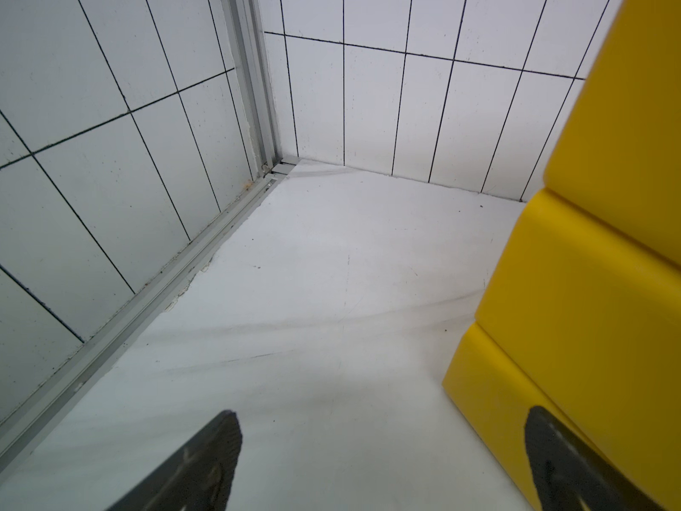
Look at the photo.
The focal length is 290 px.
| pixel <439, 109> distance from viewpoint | 14.2 inches |
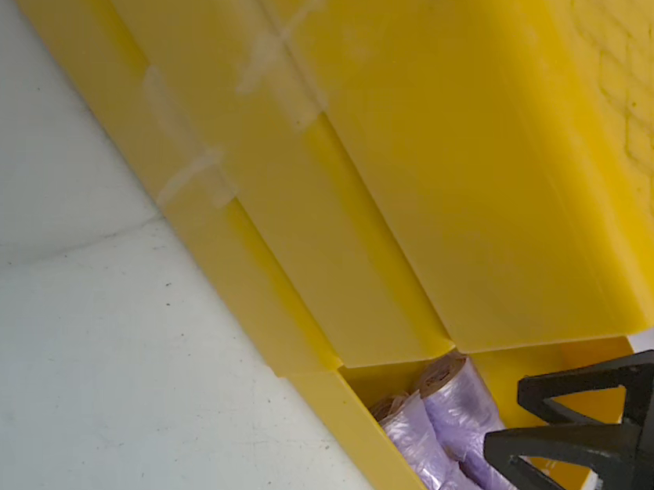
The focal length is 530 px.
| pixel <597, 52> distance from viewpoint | 4.2 inches |
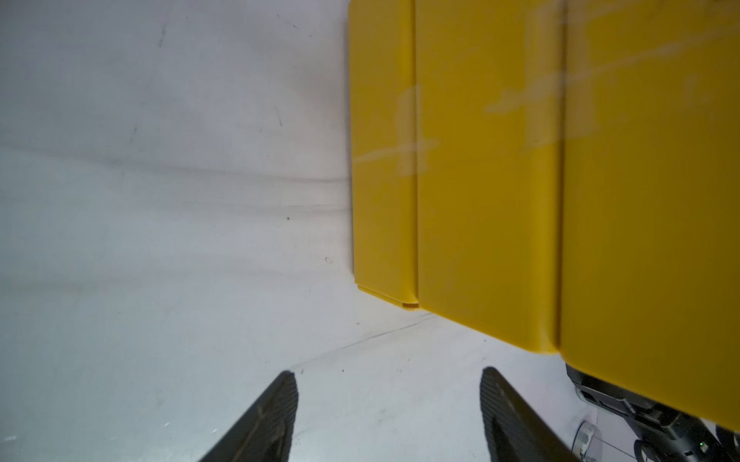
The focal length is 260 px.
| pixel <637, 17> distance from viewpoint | 3.1 inches |
